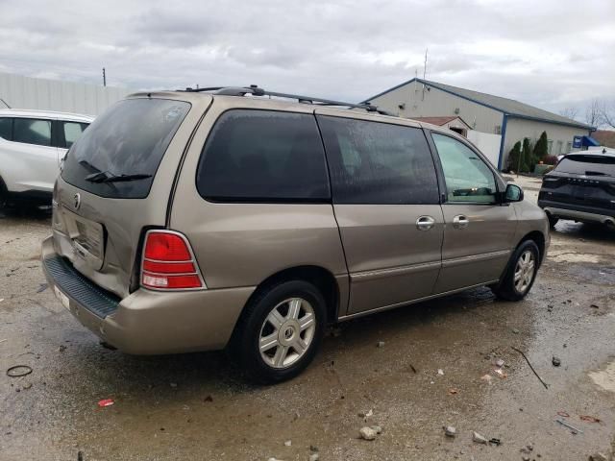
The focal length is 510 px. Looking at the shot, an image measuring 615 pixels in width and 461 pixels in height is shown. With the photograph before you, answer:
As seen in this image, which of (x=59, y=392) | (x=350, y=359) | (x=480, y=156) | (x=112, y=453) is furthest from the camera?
(x=480, y=156)

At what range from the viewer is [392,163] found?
12.8 feet

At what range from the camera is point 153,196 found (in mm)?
2746

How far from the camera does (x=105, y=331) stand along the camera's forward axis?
2.83 meters

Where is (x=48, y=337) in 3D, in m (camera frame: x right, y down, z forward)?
(-1.97, 0.81, 3.89)

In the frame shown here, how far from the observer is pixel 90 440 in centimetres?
271

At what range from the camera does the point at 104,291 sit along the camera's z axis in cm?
309

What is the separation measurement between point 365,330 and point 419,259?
0.86 metres

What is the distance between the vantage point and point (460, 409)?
3.25 meters

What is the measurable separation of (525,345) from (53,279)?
3725 mm

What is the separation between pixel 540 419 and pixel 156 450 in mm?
2299

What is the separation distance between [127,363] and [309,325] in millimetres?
1310

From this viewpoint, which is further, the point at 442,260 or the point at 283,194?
the point at 442,260

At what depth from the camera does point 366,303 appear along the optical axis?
3.74 meters

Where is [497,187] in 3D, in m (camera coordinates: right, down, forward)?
(1.77, -0.40, 4.79)

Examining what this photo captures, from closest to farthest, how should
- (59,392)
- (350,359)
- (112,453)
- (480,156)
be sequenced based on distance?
(112,453) < (59,392) < (350,359) < (480,156)

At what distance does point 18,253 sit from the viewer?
616 cm

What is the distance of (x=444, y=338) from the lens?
4.39m

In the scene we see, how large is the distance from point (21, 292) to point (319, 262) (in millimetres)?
3190

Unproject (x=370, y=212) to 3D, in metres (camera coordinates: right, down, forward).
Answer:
(0.44, -0.12, 3.59)

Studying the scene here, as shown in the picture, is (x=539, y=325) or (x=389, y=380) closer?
(x=389, y=380)

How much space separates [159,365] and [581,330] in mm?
3808
